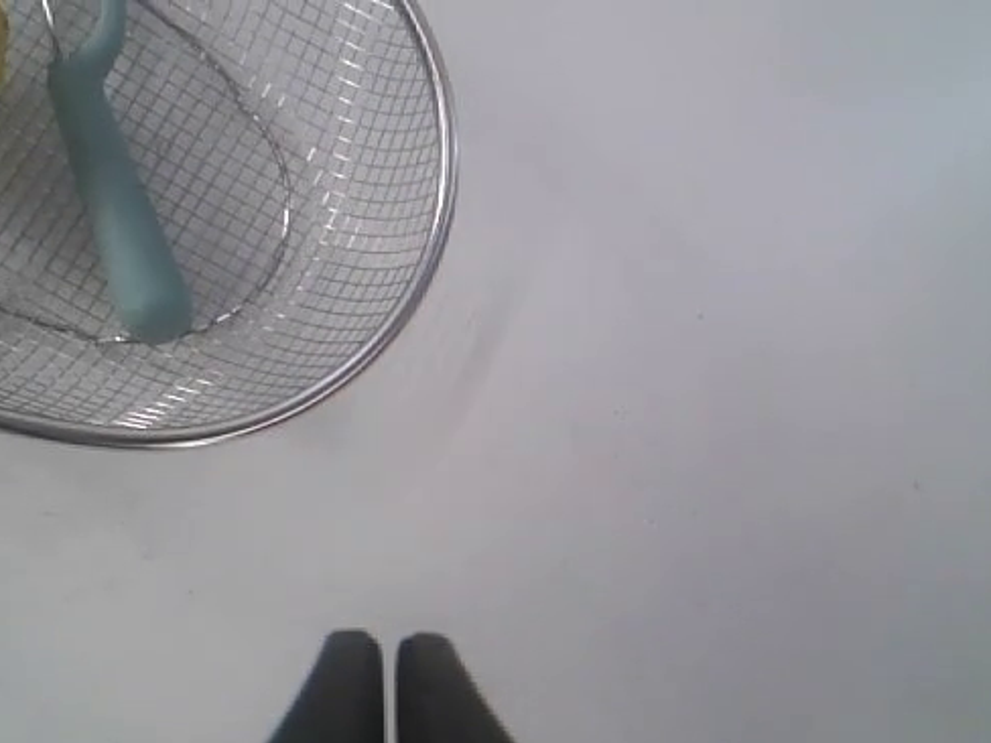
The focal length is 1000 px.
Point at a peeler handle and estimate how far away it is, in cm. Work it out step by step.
Position in the image: (147, 285)
Endpoints: (56, 62), (167, 339)
Apparent size = √((167 − 56)² + (339 − 62)²) = 298 px
Physical size ≈ 10.2 cm
Distance from the camera = focal length × physical size ÷ apparent size = 1000 × 10.2 ÷ 298 = 34.2 cm
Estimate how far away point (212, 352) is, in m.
0.357
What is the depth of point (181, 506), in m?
0.352
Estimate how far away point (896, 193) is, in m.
0.431
